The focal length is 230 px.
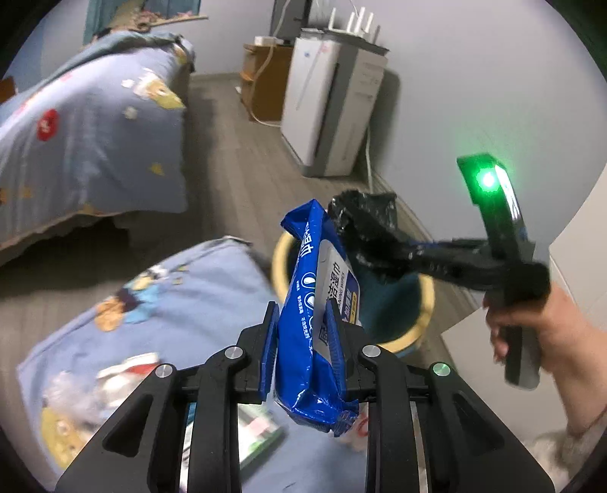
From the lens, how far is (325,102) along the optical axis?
2.261 ft

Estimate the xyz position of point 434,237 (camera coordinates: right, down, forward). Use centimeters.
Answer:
(44.8, -4.7, 71.4)

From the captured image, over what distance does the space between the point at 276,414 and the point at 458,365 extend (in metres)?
0.562

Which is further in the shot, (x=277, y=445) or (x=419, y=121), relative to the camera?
(x=419, y=121)

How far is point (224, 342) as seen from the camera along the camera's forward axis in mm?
265

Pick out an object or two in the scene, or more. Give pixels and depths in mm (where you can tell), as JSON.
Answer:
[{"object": "white appliance", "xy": [334, 106], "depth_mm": 710}, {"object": "blue cartoon-print cloth", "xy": [182, 300], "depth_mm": 283}, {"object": "black bag", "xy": [364, 224], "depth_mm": 245}, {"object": "matching cover", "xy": [87, 129]}, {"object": "bin", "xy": [421, 326], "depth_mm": 294}]

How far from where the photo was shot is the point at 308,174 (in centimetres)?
93.0

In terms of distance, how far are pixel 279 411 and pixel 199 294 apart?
7.28 inches

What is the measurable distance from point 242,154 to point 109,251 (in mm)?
700

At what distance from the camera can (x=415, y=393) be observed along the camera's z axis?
0.208 ft

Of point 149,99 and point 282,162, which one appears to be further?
point 282,162

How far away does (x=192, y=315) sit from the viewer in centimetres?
27.6

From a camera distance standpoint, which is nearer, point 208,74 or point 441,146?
point 441,146

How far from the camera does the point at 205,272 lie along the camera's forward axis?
0.316 m

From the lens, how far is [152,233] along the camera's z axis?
1.832 ft

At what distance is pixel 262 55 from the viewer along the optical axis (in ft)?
3.056

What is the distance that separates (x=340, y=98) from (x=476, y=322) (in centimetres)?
81.1

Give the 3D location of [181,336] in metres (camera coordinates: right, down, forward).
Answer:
(-0.158, 0.112, 0.258)
